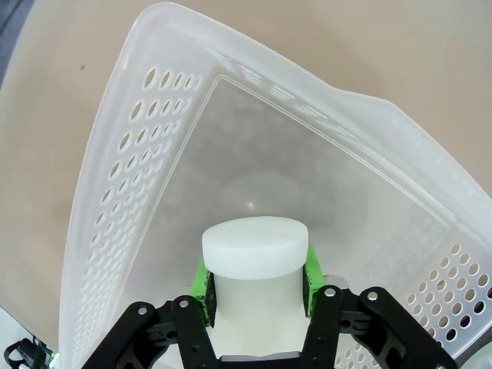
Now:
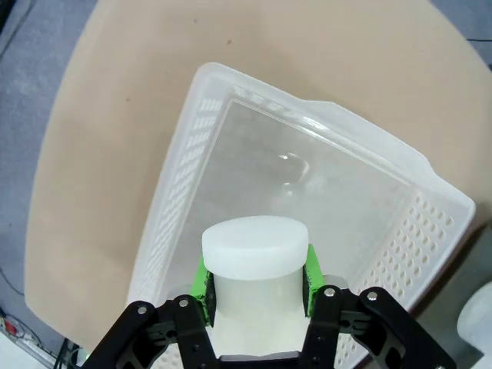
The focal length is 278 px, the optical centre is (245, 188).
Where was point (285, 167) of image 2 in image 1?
[287, 185]
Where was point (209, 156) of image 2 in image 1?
[181, 156]
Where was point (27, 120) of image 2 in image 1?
hidden
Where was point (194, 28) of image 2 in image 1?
out of view
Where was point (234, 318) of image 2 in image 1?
moved
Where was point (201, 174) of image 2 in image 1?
[168, 180]
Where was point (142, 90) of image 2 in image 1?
[101, 56]
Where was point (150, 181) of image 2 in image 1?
hidden
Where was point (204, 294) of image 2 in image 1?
on the gripper
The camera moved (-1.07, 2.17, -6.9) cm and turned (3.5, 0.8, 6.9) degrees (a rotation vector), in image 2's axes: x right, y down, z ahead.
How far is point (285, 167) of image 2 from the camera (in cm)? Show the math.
Same point in image 1: (287, 185)
Lens distortion: small
Without the rotation = (287, 185) rotated by (-3.5, -0.8, -6.9) degrees = (283, 197)
Shift in y = 197 - 167 = 30 px
Pixels from centre = 197 - 188 = 9 px
Depth = (focal length · move down - pixels from centre · move ahead) / shift = (278 · 2.17 - 9 · (-6.9)) / 30 = (603.26 - (-62.1)) / 30 = 665.36 / 30 = 22.2 cm
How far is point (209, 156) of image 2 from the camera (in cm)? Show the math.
Same point in image 1: (181, 156)
Lens distortion: small
Without the rotation = (181, 156) rotated by (-3.5, -0.8, -6.9) degrees = (175, 181)
Shift in x = 175 - 209 = -34 px
Pixels from centre = 175 - 245 = -70 px
Depth = (focal length · move right - pixels from centre · move ahead) / shift = (278 · (-1.07) - (-70) · (-6.9)) / (-34) = (-297.46 - 483) / (-34) = -780.46 / (-34) = 23.0 cm
